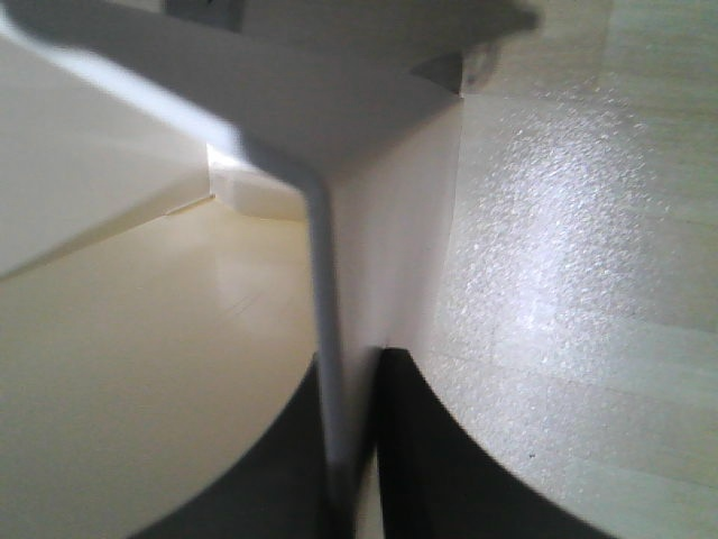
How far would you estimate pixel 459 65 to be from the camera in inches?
28.40

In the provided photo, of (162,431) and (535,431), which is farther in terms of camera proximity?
(535,431)

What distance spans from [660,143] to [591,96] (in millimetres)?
100

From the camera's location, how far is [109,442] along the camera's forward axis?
0.748ft

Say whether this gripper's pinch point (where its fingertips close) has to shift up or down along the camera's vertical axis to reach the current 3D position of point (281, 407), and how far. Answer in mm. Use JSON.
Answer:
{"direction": "down", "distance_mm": 44}

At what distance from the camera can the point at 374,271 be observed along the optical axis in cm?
9.8

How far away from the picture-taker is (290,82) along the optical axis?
10.9cm

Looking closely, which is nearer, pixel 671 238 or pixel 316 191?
pixel 316 191

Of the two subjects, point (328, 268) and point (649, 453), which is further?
point (649, 453)

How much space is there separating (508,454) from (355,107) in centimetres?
74.7

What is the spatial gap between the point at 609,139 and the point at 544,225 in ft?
0.424

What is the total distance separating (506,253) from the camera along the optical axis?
0.733m

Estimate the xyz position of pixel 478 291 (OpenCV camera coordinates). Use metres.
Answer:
(0.159, 0.053, 0.747)

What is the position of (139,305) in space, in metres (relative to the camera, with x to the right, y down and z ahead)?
(-0.139, 0.034, 0.348)

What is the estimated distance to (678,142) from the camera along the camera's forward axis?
673mm

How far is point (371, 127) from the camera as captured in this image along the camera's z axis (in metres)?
0.098

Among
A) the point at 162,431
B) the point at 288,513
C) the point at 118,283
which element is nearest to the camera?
the point at 288,513

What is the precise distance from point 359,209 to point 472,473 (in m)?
0.039

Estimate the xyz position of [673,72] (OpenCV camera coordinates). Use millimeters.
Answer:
(374, -216, 666)

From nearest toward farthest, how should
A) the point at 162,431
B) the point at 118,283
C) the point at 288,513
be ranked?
the point at 288,513, the point at 162,431, the point at 118,283

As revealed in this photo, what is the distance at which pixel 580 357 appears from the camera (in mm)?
724

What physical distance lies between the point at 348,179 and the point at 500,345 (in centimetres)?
71.6

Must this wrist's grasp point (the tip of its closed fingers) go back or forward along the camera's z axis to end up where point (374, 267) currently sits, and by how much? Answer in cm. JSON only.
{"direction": "back", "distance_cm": 2.3}

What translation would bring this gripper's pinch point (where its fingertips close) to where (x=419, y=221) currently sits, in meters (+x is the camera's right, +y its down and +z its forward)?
(0.016, -0.038, 0.032)

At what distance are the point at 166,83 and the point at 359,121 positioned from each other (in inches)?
1.36

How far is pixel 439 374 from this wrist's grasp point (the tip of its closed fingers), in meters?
0.676

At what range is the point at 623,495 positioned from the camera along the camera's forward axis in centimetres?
73.0
